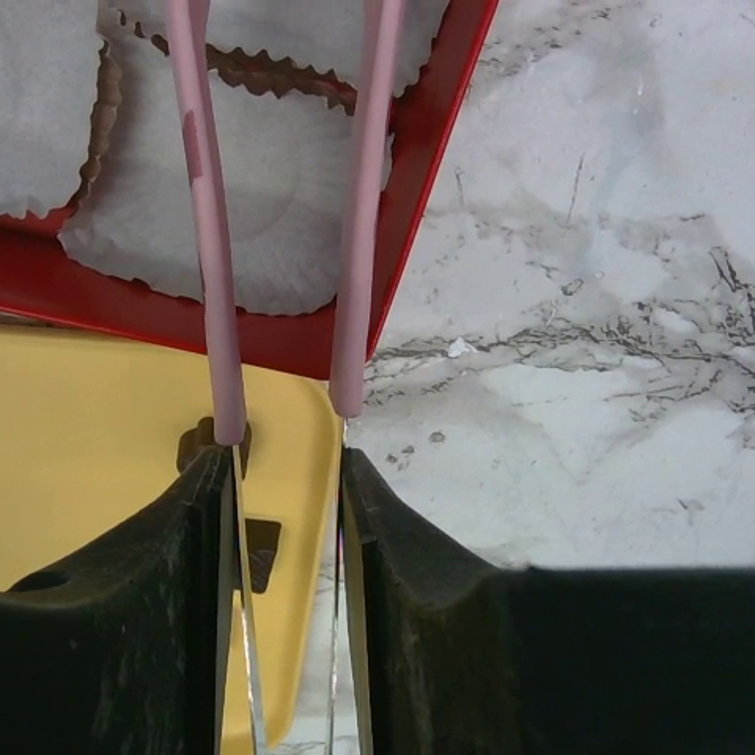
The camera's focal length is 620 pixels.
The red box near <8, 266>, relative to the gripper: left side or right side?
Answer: left
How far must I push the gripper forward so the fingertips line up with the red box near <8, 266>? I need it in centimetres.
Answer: 4.4 centimeters
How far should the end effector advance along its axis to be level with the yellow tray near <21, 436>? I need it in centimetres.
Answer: 4.5 centimeters
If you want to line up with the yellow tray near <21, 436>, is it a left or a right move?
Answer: left
